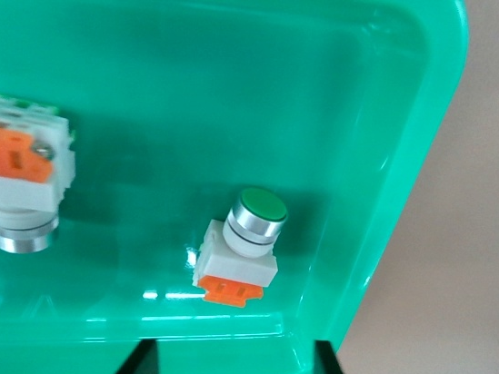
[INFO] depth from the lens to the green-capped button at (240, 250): 0.178 metres
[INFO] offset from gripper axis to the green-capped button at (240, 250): right: 0.001 metres, up: 0.047 metres
